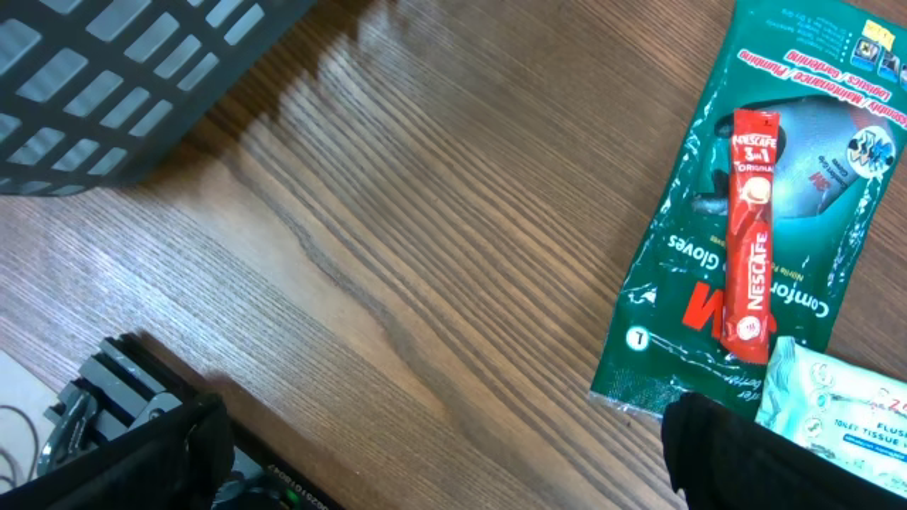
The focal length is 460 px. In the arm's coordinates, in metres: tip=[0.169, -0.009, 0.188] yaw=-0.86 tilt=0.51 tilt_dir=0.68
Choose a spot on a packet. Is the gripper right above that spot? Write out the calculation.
Packet: pixel (811, 64)
Spot straight below the gripper: (448, 324)
Error right in the image ≈ 0.226 m
Error up in the image ≈ 0.167 m
Image right, in the arm's axes = (cos(yaw), sin(yaw)) = (cos(-0.86), sin(-0.86)) = (0.652, -0.758)
Image up, in the arm's axes = (-sin(yaw), cos(yaw)) = (0.758, 0.652)
Move = error right * image right + error up * image up = 0.226 * (0.652, -0.758) + 0.167 * (0.758, 0.652) = (0.274, -0.062) m
New position = tip + move = (0.169, -0.009) + (0.274, -0.062) = (0.443, -0.071) m
Distance to move = sqrt(0.274^2 + (-0.062)^2) = 0.281 m
Lined up (within 0.02 m)? 0.281 >= 0.02, so no
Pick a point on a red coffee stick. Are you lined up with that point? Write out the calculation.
Red coffee stick: pixel (754, 142)
Spot straight below the gripper: (448, 324)
Error right in the image ≈ 0.187 m
Error up in the image ≈ 0.116 m
Image right, in the arm's axes = (cos(yaw), sin(yaw)) = (cos(-0.86), sin(-0.86)) = (0.652, -0.758)
Image up, in the arm's axes = (-sin(yaw), cos(yaw)) = (0.758, 0.652)
Move = error right * image right + error up * image up = 0.187 * (0.652, -0.758) + 0.116 * (0.758, 0.652) = (0.210, -0.066) m
New position = tip + move = (0.169, -0.009) + (0.210, -0.066) = (0.379, -0.075) m
Distance to move = sqrt(0.210^2 + (-0.066)^2) = 0.220 m
Lined up (within 0.02 m)? 0.220 >= 0.02, so no
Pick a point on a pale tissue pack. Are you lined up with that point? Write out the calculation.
Pale tissue pack: pixel (832, 405)
Spot straight below the gripper: (448, 324)
Error right in the image ≈ 0.224 m
Error up in the image ≈ -0.042 m
Image right, in the arm's axes = (cos(yaw), sin(yaw)) = (cos(-0.86), sin(-0.86)) = (0.652, -0.758)
Image up, in the arm's axes = (-sin(yaw), cos(yaw)) = (0.758, 0.652)
Move = error right * image right + error up * image up = 0.224 * (0.652, -0.758) + (-0.042) * (0.758, 0.652) = (0.114, -0.197) m
New position = tip + move = (0.169, -0.009) + (0.114, -0.197) = (0.283, -0.206) m
Distance to move = sqrt(0.114^2 + (-0.197)^2) = 0.228 m
Lined up (within 0.02 m)? 0.228 >= 0.02, so no
